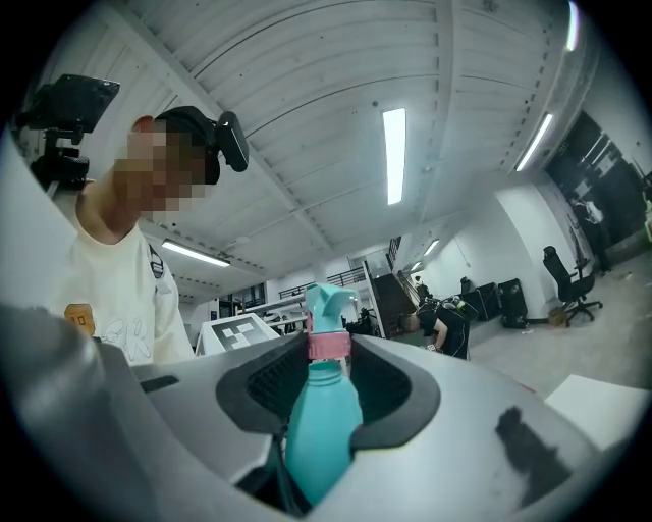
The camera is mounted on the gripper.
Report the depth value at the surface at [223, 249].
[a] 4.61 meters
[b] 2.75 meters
b
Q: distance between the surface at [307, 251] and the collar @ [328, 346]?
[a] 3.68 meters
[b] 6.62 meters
a
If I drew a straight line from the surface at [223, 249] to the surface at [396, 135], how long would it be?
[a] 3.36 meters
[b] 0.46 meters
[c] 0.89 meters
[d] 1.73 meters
a
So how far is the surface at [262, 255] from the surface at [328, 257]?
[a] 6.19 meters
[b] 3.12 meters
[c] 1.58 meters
c
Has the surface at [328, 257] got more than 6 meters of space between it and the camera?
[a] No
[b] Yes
a
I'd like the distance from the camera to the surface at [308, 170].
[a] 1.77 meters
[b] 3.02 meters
a
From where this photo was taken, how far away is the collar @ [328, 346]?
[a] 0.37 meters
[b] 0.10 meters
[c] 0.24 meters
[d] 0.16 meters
b
